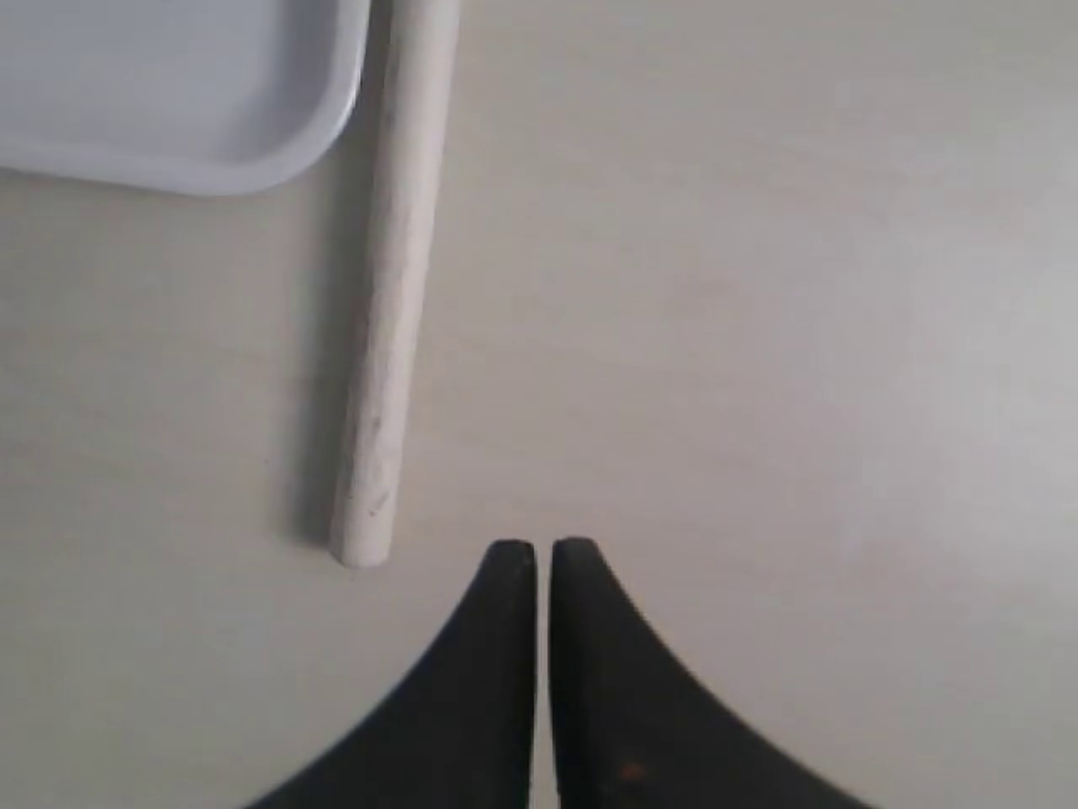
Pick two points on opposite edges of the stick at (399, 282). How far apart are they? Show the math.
True size: about 1.2 cm
Edges: (371, 279), (423, 285)
Size in pixels = sqrt((423 - 371)^2 + (285 - 279)^2) = 52 px
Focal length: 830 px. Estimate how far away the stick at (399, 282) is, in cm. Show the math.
Distance = focal length * true size / size in pixels = 830 * 1.2 / 52 = 19.2 cm
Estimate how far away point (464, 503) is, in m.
0.21
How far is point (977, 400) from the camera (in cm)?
22.5
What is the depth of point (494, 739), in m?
0.07
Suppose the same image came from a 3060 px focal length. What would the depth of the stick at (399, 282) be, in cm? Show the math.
Distance = focal length * true size / size in pixels = 3060 * 1.2 / 52 = 70.6 cm
